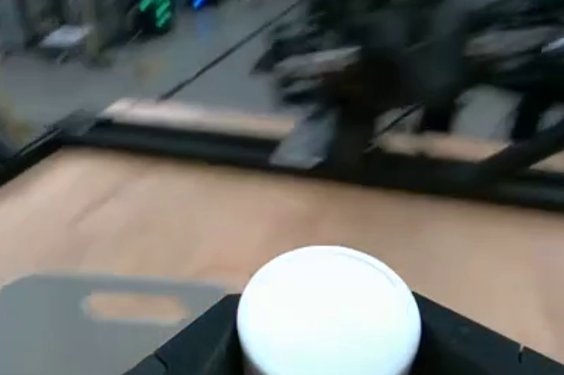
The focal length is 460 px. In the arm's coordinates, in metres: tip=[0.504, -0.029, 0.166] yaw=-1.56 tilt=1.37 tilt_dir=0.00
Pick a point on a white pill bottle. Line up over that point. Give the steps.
White pill bottle: pixel (327, 337)
Spot straight below the gripper: (317, 307)
Error right in the image ≈ -0.001 m
Error up in the image ≈ -0.024 m
Image right, in the arm's axes = (cos(yaw), sin(yaw)) = (cos(-1.56), sin(-1.56)) = (0.011, -1.000)
Image up, in the arm's axes = (-sin(yaw), cos(yaw)) = (1.000, 0.011)
Move = error right × image right + error up × image up = -0.001 × (0.011, -1.000) + (-0.024) × (1.000, 0.011) = (-0.024, 0.001) m
Goal = tip + move = (0.504, -0.029) + (-0.024, 0.001) = (0.480, -0.028) m
Length of the move = √((-0.024)² + 0.001²) = 0.024 m
Already lined up (within 0.02 m)? 0.024 ≥ 0.02, so no
